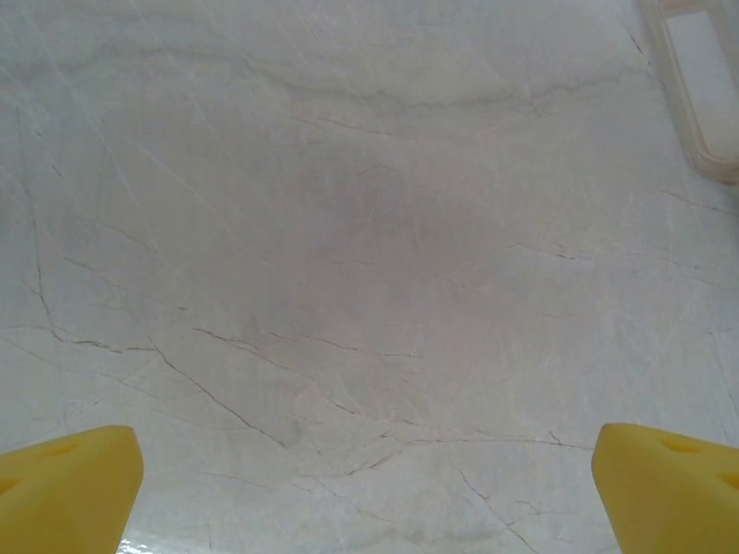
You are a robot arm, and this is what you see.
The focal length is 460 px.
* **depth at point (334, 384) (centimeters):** 17.6
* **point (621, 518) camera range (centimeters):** 8.5
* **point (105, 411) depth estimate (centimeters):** 16.0
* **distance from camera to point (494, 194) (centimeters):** 19.7
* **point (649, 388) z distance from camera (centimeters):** 20.0
